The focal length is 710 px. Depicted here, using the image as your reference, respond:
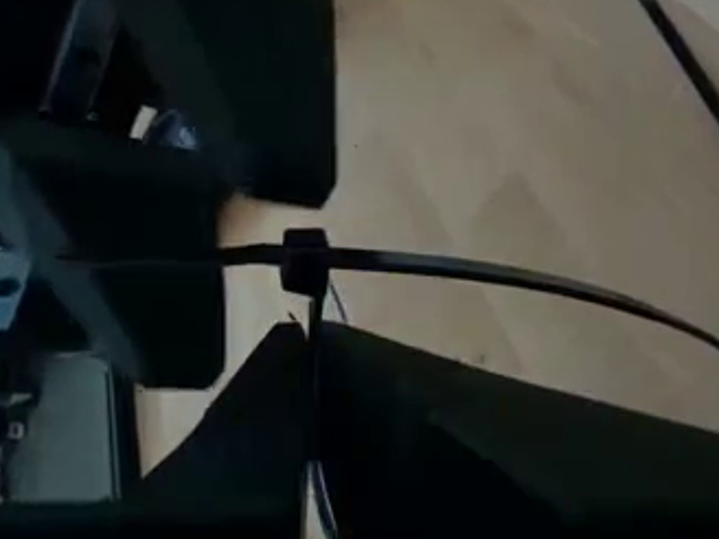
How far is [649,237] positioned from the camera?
0.262m

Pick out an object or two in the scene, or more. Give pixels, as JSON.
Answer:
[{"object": "thin black zip tie", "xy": [516, 279]}]

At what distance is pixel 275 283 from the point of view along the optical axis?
0.454m

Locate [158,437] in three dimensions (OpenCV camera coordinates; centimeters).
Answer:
(-15.5, 12.9, 53.7)

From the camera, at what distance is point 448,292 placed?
0.333m

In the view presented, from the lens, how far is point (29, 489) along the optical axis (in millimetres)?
3304

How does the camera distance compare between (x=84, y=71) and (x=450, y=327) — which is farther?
(x=450, y=327)

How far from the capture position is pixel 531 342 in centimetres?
29.2

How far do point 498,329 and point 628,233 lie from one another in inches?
2.57

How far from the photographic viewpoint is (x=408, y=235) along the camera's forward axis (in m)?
0.361

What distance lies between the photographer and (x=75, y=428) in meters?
2.984

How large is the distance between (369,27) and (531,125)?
0.158 m

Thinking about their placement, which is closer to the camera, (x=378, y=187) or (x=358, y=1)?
(x=378, y=187)

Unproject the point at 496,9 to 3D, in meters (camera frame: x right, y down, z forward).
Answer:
(0.064, -0.125, 0.346)

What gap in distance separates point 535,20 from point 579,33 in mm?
28

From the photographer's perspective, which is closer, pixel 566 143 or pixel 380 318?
pixel 566 143

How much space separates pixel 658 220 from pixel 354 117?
0.208 metres

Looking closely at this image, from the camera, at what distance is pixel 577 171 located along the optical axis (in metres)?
0.291
